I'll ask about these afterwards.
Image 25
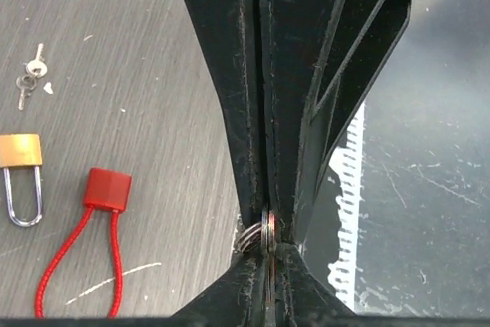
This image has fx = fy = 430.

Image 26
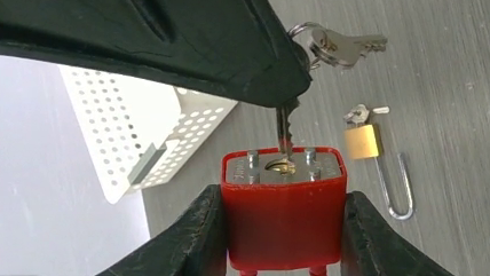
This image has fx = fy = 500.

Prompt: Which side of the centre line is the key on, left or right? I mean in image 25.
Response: left

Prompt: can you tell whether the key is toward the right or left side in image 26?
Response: right

